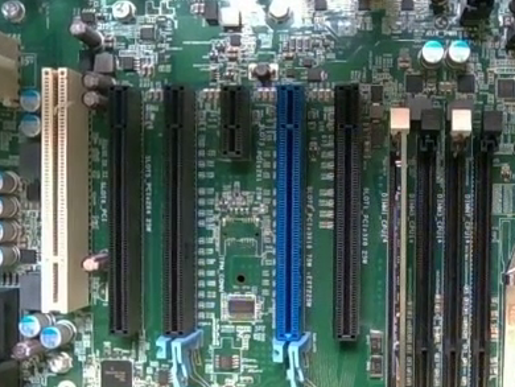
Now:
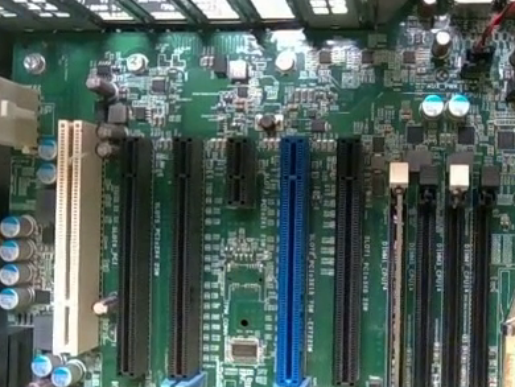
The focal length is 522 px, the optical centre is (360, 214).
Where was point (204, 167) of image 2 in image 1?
[196, 118]
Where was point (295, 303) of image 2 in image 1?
[293, 256]
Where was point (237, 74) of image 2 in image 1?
[229, 22]
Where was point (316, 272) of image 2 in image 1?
[314, 226]
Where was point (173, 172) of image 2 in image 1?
[164, 123]
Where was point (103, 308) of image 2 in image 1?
[94, 264]
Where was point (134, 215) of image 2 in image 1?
[124, 168]
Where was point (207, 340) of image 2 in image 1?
[203, 297]
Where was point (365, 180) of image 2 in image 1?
[363, 129]
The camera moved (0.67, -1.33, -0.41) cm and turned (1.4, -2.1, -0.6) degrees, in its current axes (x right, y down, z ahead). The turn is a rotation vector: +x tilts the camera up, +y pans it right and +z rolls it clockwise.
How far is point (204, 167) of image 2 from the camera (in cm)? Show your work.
In image 1: (196, 118)
Lens distortion: small
Without the rotation = (196, 118) rotated by (-1.4, 2.1, 0.6) degrees = (218, 130)
Shift in y = 130 - 167 = -37 px
Pixels from centre = 130 - 214 = -84 px
Depth = (focal length * move down - pixels from centre * move ahead) / shift = (522 * (-1.33) - (-84) * (-0.41)) / (-37) = (-694.26 - 34.44) / (-37) = -728.7 / (-37) = 19.7 cm
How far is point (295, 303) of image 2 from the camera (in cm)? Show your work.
In image 1: (293, 256)
Lens distortion: small
Without the rotation = (293, 256) rotated by (-1.4, 2.1, 0.6) degrees = (312, 268)
Shift in y = 268 - 303 = -35 px
Pixels from centre = 268 - 214 = 54 px
Depth = (focal length * move down - pixels from centre * move ahead) / shift = (522 * (-1.33) - 54 * (-0.41)) / (-35) = (-694.26 - (-22.14)) / (-35) = -672.12 / (-35) = 19.2 cm
